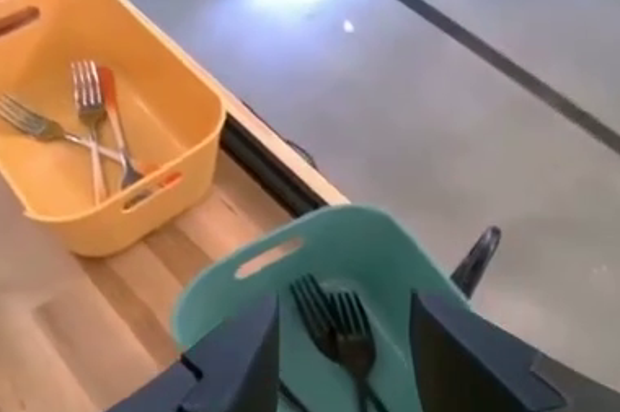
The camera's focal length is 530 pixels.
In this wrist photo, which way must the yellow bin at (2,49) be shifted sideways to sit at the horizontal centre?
right

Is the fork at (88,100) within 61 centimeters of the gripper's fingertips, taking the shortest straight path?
yes

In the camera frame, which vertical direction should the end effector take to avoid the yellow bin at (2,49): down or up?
down

